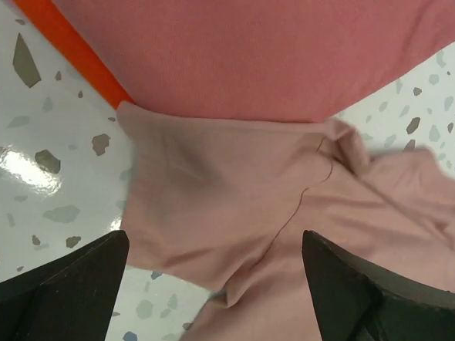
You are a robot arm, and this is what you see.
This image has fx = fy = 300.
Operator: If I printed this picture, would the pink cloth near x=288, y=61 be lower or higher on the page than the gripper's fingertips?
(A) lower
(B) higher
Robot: (B) higher
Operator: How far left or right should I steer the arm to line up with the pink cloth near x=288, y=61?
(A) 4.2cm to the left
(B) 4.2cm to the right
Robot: (B) 4.2cm to the right
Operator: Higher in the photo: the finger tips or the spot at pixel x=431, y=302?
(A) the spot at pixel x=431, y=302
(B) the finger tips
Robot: (B) the finger tips
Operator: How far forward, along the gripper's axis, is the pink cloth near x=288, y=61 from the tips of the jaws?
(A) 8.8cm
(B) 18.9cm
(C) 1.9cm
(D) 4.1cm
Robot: (A) 8.8cm
